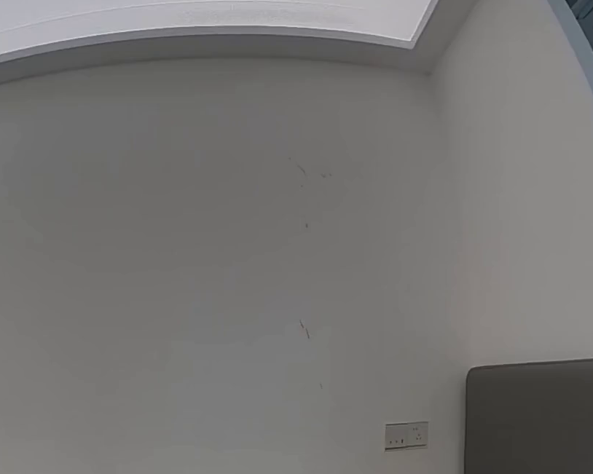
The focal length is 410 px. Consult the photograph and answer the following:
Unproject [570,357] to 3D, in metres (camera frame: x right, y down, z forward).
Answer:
(0.808, 0.289, 1.015)

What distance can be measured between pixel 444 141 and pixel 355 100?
0.434 meters

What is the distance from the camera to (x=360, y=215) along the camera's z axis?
1634 mm

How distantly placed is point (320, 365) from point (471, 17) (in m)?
1.543

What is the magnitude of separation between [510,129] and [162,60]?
1.451 m

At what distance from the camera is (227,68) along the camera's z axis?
1.787 metres

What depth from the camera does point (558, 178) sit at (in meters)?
1.131

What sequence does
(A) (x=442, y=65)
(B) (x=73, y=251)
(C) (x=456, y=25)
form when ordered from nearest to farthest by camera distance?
(B) (x=73, y=251), (C) (x=456, y=25), (A) (x=442, y=65)

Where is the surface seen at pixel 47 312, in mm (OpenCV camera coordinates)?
(-920, 250, 1330)

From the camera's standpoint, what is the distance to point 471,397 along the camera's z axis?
54.90 inches

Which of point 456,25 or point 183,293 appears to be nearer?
point 183,293

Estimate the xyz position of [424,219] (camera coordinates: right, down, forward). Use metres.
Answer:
(0.522, -0.086, 1.677)

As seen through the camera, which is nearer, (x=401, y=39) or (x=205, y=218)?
(x=205, y=218)

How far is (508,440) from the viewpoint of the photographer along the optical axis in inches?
44.50

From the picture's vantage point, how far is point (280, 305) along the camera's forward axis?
1.471 metres

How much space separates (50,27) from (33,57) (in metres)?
0.169

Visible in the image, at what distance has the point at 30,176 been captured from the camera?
150.0 cm

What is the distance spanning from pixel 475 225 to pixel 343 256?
1.838 feet

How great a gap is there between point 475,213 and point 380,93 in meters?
0.682

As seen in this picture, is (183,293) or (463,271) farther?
(463,271)

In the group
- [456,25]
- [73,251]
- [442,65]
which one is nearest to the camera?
[73,251]

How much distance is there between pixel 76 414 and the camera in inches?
48.27

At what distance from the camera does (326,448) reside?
4.373 ft
